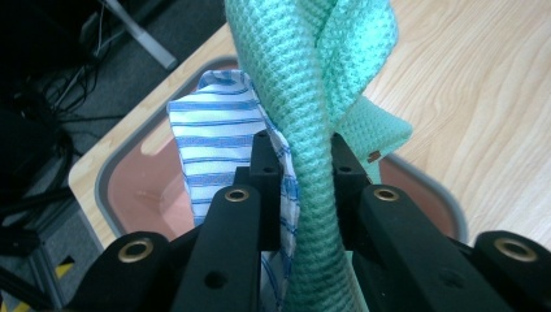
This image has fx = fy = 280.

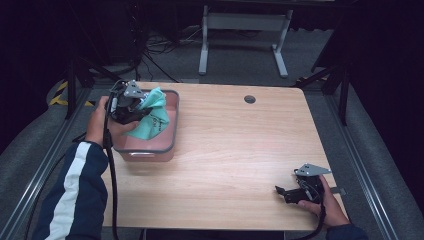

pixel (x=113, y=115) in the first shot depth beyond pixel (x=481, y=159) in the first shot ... 1.122 m.
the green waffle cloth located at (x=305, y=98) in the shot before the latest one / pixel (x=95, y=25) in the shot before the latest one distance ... 2.110 m.
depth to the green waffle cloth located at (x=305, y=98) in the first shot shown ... 0.081 m.
